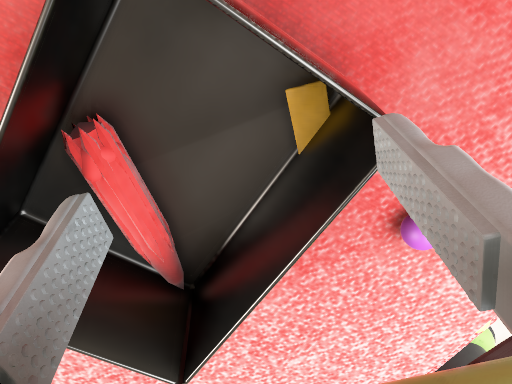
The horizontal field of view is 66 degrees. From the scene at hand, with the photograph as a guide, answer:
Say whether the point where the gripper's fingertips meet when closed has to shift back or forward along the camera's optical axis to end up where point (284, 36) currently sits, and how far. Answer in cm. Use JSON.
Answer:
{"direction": "forward", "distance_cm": 2.1}

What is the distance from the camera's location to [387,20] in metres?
0.204

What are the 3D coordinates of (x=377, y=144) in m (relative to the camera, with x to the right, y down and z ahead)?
(0.042, -0.017, 0.137)

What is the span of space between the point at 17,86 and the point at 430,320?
32.2 centimetres

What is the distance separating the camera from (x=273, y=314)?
307 mm

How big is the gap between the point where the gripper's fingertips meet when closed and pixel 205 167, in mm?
94

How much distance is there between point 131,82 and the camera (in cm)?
20.9

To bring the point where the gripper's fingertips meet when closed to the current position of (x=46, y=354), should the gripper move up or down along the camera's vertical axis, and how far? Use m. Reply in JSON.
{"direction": "down", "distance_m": 0.045}

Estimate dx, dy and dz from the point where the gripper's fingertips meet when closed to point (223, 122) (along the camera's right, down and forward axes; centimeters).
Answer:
(-1.1, -3.6, 7.7)

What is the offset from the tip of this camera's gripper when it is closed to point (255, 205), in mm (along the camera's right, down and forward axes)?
(8, 12, 105)

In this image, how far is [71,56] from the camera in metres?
0.172

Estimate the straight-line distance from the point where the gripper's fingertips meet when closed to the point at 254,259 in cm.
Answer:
8.0

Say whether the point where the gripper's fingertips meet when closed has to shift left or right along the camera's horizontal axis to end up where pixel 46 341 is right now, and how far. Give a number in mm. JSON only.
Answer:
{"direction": "left", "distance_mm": 47}

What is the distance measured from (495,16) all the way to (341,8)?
0.082 metres

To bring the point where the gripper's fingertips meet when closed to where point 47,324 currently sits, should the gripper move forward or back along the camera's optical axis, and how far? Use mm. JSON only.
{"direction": "back", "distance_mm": 41}

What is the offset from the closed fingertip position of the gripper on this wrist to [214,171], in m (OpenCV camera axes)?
(-0.017, -0.009, 0.092)

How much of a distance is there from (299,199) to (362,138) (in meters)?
0.046

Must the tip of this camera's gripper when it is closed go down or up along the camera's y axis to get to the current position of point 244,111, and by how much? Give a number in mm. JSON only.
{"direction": "up", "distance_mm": 41}

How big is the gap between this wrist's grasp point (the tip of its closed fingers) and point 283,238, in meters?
0.060

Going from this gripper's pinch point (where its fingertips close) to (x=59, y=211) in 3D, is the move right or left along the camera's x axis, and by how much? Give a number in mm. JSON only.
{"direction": "left", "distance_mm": 59}
